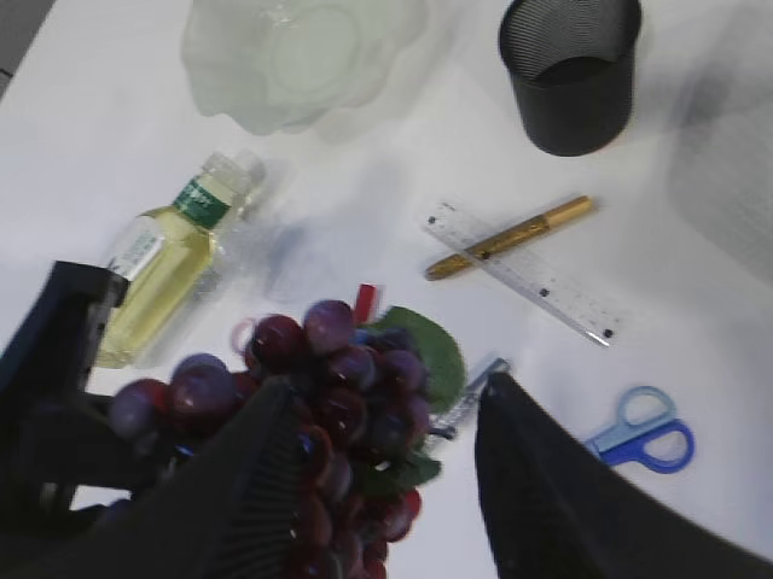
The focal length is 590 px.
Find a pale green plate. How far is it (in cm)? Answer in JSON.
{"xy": [303, 54], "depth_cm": 56.5}
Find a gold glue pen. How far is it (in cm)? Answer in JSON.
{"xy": [507, 237], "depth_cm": 43.4}
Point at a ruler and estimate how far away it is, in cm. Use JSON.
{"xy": [526, 281], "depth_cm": 42.9}
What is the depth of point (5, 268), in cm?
64.4
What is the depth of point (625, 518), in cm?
7.2
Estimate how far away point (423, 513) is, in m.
0.416
